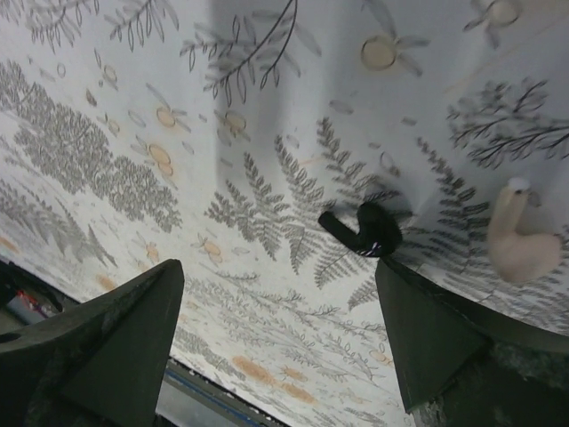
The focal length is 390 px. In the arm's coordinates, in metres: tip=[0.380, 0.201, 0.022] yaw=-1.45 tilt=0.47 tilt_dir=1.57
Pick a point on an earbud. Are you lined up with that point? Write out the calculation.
Earbud: at (373, 244)
Where the gripper would land: (300, 232)
Offset right in the image ≈ 0.032 m
Offset up in the image ≈ 0.019 m (measured parallel to the ground, though from here the point appears below the landing spot)
Image right, in the arm's axes = (cos(yaw), sin(yaw)) = (cos(-1.45), sin(-1.45)) = (0.121, -0.993)
Image up, in the arm's axes = (-sin(yaw), cos(yaw)) = (0.993, 0.121)
Move = offset right × image right + offset up × image up = 0.032 × (0.121, -0.993) + 0.019 × (0.993, 0.121) = (0.023, -0.029) m
New position = tip + move = (0.380, 0.201) + (0.023, -0.029) = (0.403, 0.172) m
Length of the move = √(0.023² + (-0.029)²) = 0.037 m
Lined up (within 0.02 m)? 0.037 ≥ 0.02, so no
